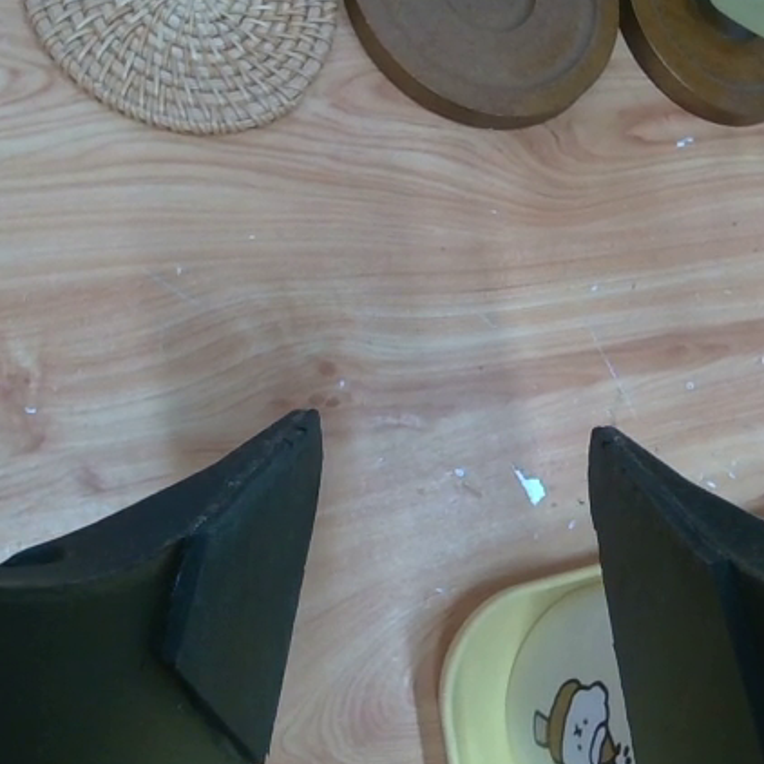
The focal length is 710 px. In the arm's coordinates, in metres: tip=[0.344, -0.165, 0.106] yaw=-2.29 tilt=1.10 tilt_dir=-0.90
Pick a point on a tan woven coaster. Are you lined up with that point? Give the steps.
Tan woven coaster: at (189, 15)
Where the gripper would land if lowered vertically: (364, 453)
Gap right in the picture ≈ -0.068 m
Gap up in the picture ≈ 0.138 m
Picture right, in the arm's axes = (cos(yaw), sin(yaw)) = (cos(-2.29), sin(-2.29)) = (-0.659, -0.752)
Picture up, in the arm's axes = (-sin(yaw), cos(yaw)) = (0.752, -0.659)
Move = gap right × picture right + gap up × picture up = -0.068 × (-0.659, -0.752) + 0.138 × (0.752, -0.659) = (0.149, -0.040) m
New position = tip + move = (0.344, -0.165) + (0.149, -0.040) = (0.493, -0.205) m
Distance to move = √(0.149² + (-0.040)²) = 0.154 m
Lined up (within 0.02 m)? 0.154 ≥ 0.02, so no
